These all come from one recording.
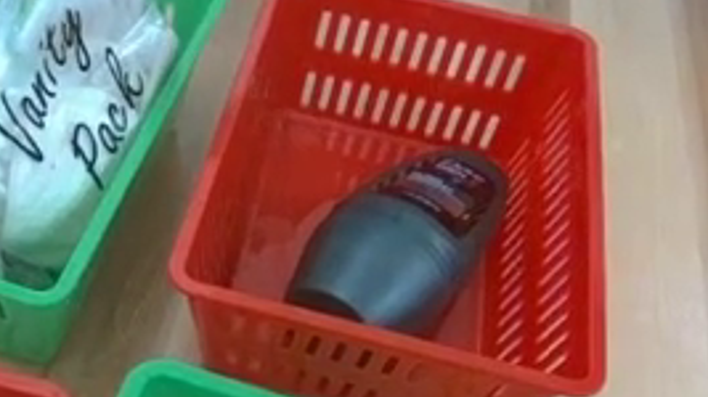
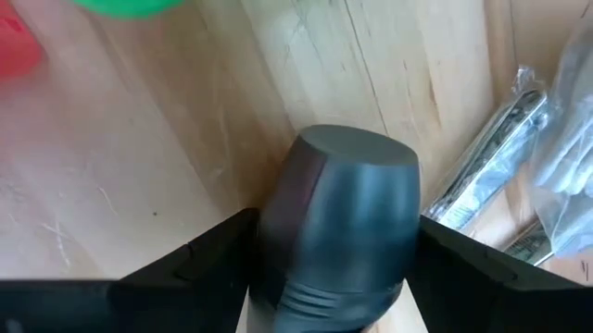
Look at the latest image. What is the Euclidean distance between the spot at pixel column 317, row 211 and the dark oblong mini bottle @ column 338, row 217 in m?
0.006 meters.
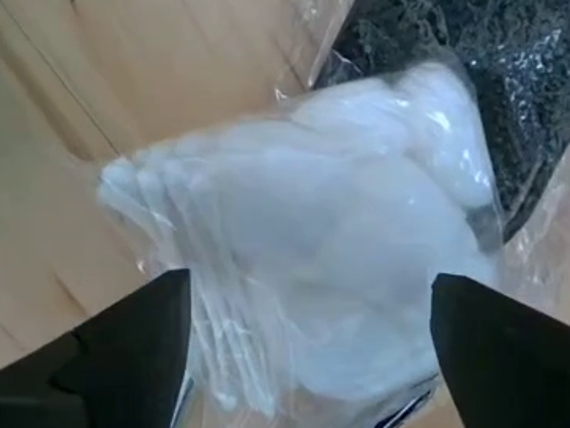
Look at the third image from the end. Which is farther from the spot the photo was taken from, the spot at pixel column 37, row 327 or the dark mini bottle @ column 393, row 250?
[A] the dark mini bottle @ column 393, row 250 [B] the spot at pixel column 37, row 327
A
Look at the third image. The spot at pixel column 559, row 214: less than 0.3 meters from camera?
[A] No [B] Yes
B
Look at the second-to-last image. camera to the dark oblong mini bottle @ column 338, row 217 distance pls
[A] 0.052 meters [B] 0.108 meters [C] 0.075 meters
C
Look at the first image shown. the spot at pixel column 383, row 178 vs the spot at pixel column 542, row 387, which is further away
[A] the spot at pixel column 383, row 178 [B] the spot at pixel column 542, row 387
A
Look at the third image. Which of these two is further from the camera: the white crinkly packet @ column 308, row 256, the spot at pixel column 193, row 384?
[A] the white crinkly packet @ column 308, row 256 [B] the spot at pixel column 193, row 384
B
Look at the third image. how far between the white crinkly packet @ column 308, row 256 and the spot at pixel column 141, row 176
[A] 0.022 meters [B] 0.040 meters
B
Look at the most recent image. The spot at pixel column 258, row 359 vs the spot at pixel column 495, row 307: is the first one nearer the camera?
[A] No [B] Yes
A
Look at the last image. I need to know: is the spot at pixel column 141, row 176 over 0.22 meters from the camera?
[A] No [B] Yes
A
